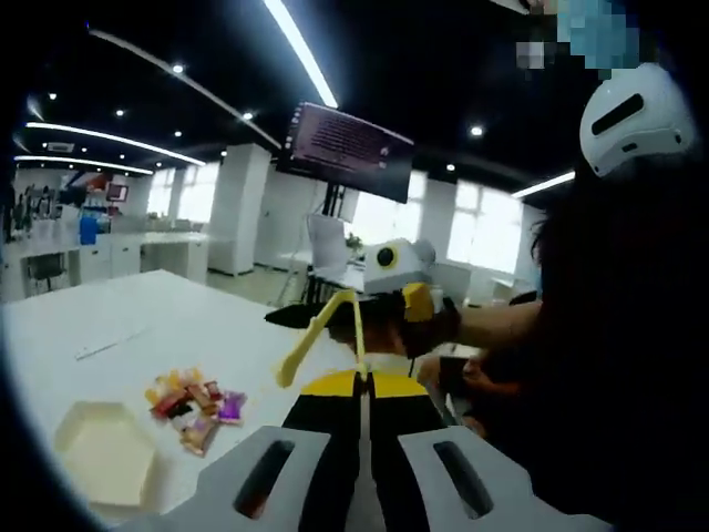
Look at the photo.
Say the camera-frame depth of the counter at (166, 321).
51.7cm

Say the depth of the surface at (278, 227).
472.3cm

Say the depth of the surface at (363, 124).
89.3cm

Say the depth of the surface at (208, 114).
251.1cm

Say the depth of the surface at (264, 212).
472.1cm

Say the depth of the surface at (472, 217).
410.7cm

